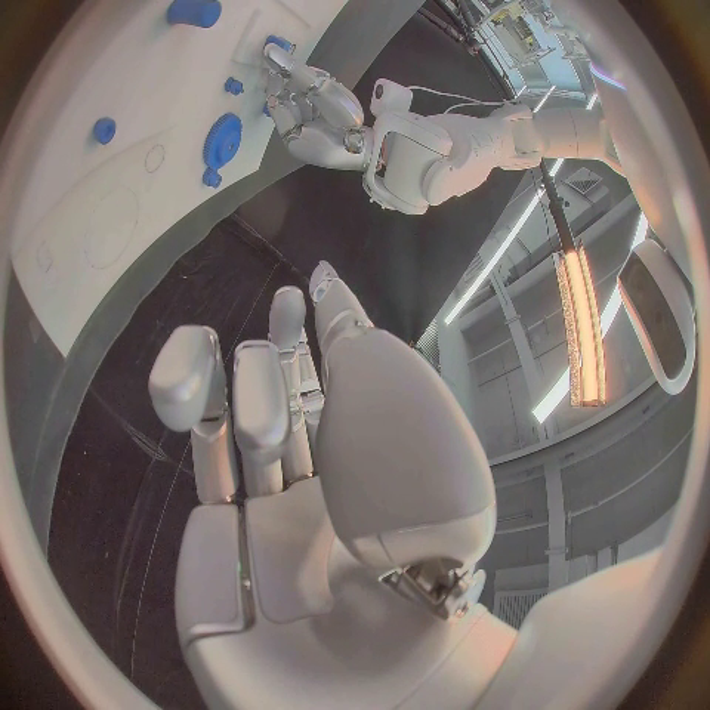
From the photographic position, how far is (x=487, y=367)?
2453 millimetres

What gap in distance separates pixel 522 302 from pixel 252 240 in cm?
324.0

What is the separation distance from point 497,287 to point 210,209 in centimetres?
310.9

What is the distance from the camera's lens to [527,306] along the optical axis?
2.092 m

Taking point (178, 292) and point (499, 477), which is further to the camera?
point (499, 477)

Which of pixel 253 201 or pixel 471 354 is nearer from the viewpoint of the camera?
pixel 253 201

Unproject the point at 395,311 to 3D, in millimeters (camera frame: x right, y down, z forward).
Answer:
(319, -232, 1322)

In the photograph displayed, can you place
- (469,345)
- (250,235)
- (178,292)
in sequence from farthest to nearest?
(469,345) > (250,235) > (178,292)

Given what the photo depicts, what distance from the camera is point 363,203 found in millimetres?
941

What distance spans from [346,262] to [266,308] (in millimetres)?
528

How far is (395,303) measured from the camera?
50.90 inches

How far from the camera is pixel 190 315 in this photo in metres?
0.565

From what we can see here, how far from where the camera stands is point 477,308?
258.0 cm

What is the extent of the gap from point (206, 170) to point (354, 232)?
926 mm

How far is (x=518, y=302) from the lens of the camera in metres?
2.237

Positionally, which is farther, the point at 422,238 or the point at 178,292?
the point at 422,238

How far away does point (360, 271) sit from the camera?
3.726ft

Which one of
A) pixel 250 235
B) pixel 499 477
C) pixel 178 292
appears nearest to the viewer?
pixel 178 292

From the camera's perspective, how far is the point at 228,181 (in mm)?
244

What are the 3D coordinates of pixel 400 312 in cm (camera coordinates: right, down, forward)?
(35.4, -22.7, 133.8)

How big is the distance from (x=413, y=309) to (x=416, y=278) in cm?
18.8

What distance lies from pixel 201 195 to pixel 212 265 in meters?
0.538

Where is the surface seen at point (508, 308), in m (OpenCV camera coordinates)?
(2.004, -0.459, 2.018)
